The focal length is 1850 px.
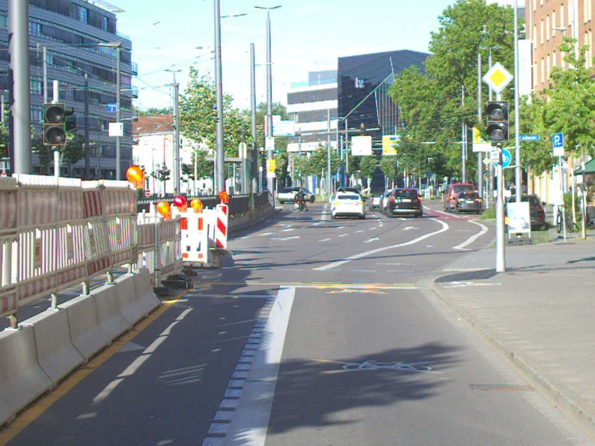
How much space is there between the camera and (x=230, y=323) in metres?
20.5

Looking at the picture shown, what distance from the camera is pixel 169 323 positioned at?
66.7 feet

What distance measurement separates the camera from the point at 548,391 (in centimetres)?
1447

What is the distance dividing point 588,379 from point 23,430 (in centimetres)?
474

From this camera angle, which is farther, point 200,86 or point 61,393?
point 200,86

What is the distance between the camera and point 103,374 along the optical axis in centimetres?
1518

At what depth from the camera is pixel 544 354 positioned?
53.6 feet

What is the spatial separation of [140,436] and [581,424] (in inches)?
119

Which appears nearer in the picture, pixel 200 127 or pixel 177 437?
pixel 177 437

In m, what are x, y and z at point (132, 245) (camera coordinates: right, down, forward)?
(-1.85, 0.26, 20.79)

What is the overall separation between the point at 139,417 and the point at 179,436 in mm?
912

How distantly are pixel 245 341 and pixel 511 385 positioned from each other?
4.13 meters

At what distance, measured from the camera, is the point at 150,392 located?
13901mm

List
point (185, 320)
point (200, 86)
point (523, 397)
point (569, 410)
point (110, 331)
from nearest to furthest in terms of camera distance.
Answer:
point (569, 410)
point (523, 397)
point (110, 331)
point (185, 320)
point (200, 86)

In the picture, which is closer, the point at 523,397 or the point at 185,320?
the point at 523,397

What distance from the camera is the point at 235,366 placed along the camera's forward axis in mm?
15894

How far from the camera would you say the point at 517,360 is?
55.6 feet

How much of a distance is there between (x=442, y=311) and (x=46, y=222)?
9.94 metres

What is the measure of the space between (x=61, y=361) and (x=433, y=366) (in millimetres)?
3669

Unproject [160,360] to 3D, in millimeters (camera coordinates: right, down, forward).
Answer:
(-1202, 1205, 16283)

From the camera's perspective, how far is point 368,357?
55.6ft

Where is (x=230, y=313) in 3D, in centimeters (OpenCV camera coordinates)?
(-81, 108, 2225)

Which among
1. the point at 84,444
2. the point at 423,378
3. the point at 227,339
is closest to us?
the point at 84,444
